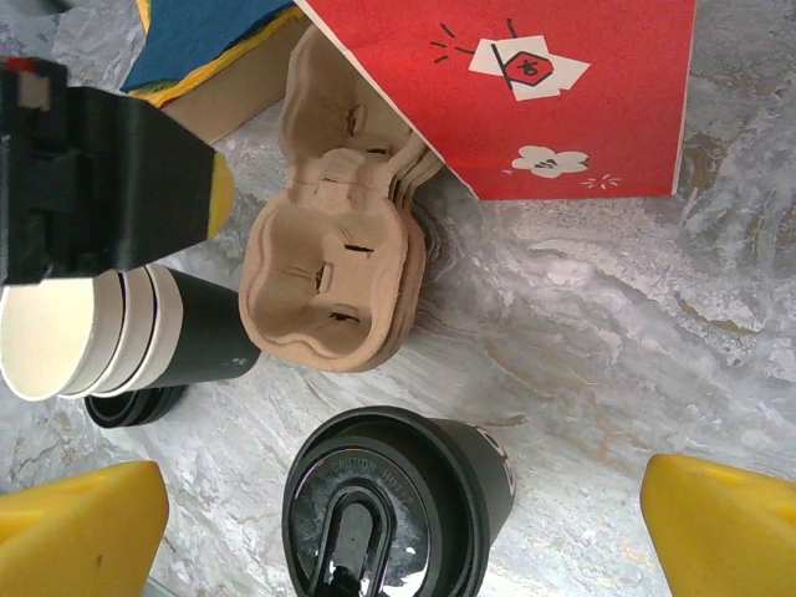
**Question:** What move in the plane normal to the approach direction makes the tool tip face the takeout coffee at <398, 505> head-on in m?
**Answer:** 0.001 to the left and 0.068 down

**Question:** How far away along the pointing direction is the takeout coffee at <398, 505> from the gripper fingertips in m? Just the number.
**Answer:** 0.055

